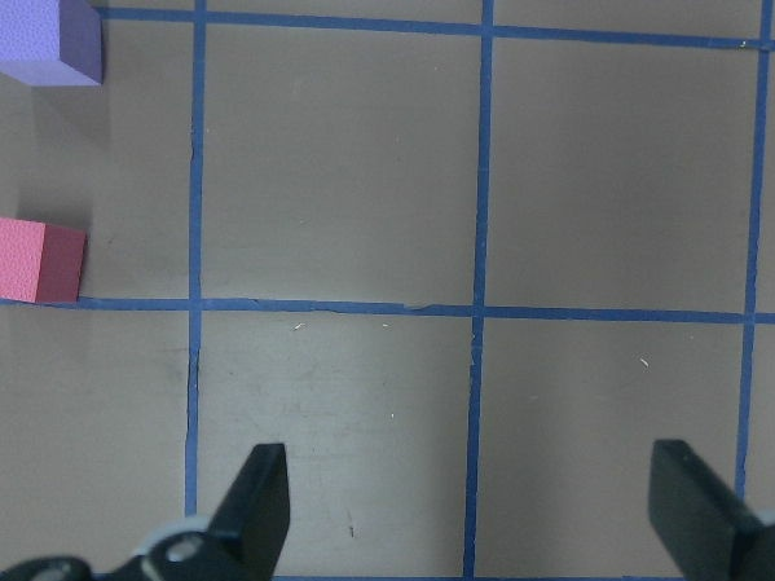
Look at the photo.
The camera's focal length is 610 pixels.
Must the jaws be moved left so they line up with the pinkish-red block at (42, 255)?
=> yes
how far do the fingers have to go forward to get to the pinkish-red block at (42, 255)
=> about 29.0 cm
